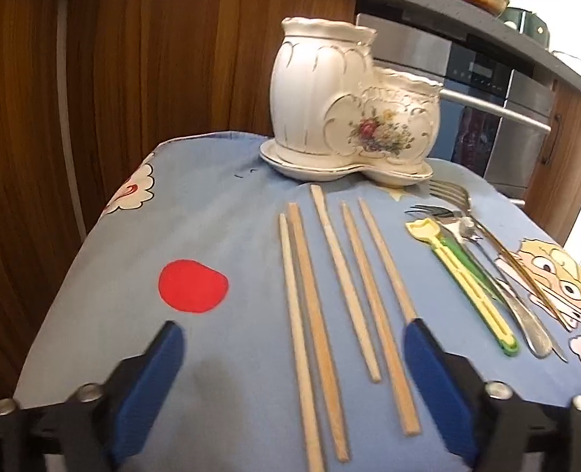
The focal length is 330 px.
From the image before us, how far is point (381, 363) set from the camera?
0.458 feet

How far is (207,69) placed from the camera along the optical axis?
1.485ft

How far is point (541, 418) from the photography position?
55 millimetres

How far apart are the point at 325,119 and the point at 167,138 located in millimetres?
337

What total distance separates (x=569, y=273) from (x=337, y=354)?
0.851ft

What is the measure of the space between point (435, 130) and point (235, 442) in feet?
1.01

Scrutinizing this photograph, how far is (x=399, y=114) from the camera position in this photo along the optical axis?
10.80 inches

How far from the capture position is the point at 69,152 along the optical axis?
0.46 metres

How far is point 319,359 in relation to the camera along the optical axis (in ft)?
0.46

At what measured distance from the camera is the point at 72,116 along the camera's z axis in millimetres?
431

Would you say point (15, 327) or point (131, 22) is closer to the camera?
point (15, 327)

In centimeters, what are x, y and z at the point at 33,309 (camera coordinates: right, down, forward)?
(-35.6, 10.0, 34.5)

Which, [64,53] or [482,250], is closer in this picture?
[482,250]

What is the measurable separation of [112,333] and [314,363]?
9.4 cm

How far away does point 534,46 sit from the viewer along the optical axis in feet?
1.58

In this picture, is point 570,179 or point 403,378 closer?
point 403,378

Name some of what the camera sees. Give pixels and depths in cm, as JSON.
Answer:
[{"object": "yellow-green utensil", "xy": [466, 281], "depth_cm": 19.1}, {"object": "white floral ceramic holder", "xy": [349, 105], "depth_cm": 25.7}, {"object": "blue cartoon cloth", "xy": [199, 233], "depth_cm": 20.8}]

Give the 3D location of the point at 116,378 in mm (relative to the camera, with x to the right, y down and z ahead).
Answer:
(-47, 38, 74)
